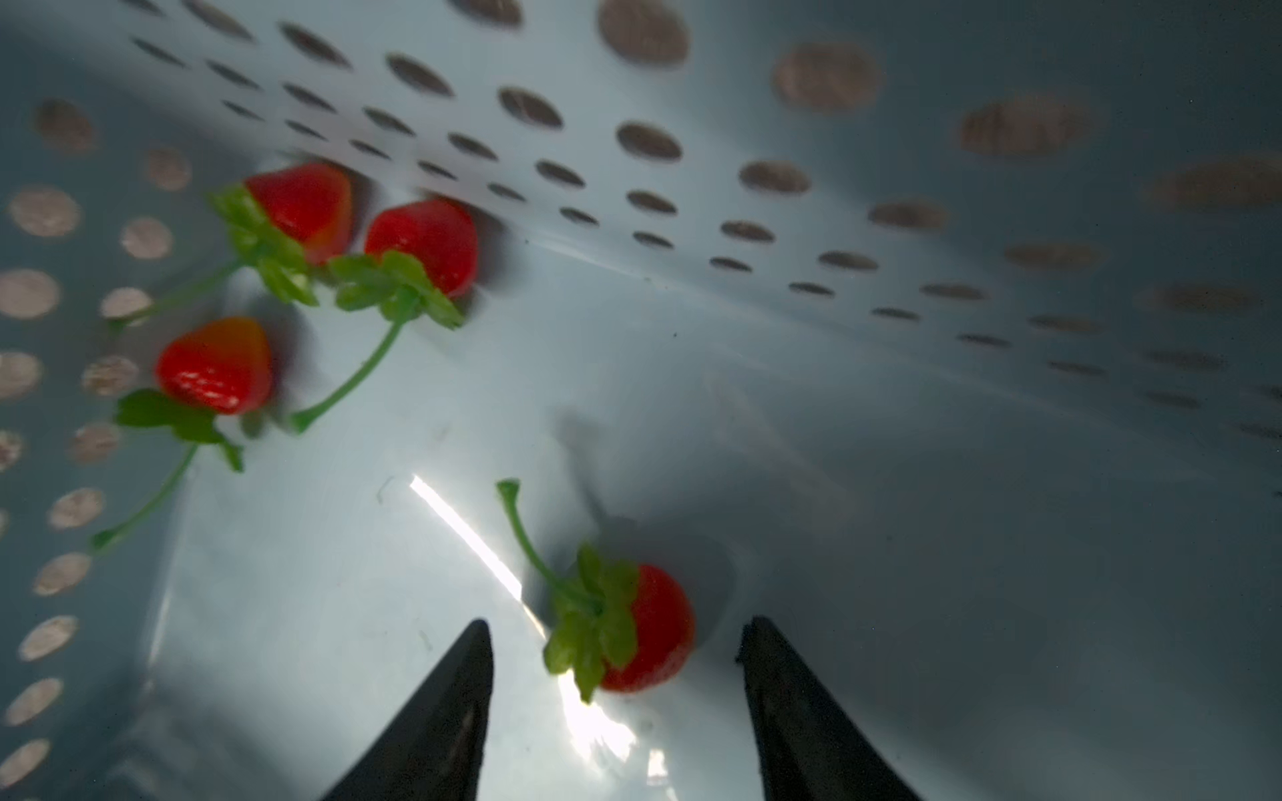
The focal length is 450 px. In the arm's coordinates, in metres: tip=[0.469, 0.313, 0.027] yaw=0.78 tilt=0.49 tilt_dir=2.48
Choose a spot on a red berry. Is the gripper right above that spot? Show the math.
Red berry: pixel (216, 365)
Spot straight below the gripper: (628, 650)
Gap right in the picture ≈ -0.095 m
Gap up in the picture ≈ 0.056 m
Picture right, in the arm's axes = (cos(yaw), sin(yaw)) = (cos(0.78), sin(0.78)) = (0.711, 0.703)
Picture up, in the arm's axes = (-sin(yaw), cos(yaw)) = (-0.703, 0.711)
Move = gap right · picture right + gap up · picture up = -0.095 · (0.711, 0.703) + 0.056 · (-0.703, 0.711) = (-0.107, -0.027) m
New position = tip + move = (0.469, 0.313) + (-0.107, -0.027) = (0.362, 0.286) m
Length of the move = √((-0.107)² + (-0.027)²) = 0.110 m
Lined up (within 0.02 m)? 0.110 ≥ 0.02, so no
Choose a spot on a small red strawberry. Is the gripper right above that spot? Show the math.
Small red strawberry: pixel (416, 268)
Spot straight below the gripper: (628, 650)
Gap right in the picture ≈ -0.041 m
Gap up in the picture ≈ 0.073 m
Picture right, in the arm's axes = (cos(yaw), sin(yaw)) = (cos(0.78), sin(0.78)) = (0.711, 0.703)
Picture up, in the arm's axes = (-sin(yaw), cos(yaw)) = (-0.703, 0.711)
Move = gap right · picture right + gap up · picture up = -0.041 · (0.711, 0.703) + 0.073 · (-0.703, 0.711) = (-0.080, 0.023) m
New position = tip + move = (0.469, 0.313) + (-0.080, 0.023) = (0.389, 0.336) m
Length of the move = √((-0.080)² + 0.023²) = 0.083 m
Lined up (within 0.02 m)? 0.083 ≥ 0.02, so no
